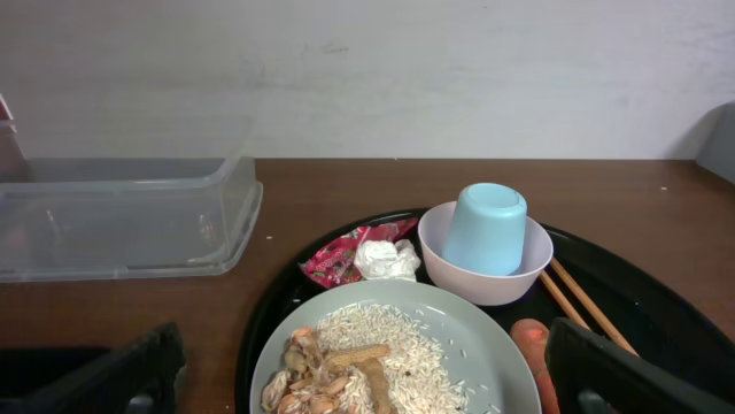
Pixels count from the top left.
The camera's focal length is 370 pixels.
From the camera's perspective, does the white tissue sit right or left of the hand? right
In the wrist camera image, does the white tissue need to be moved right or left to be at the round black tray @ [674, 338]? right
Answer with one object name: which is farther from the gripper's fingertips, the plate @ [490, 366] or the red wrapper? red wrapper
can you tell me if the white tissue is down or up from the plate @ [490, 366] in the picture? up
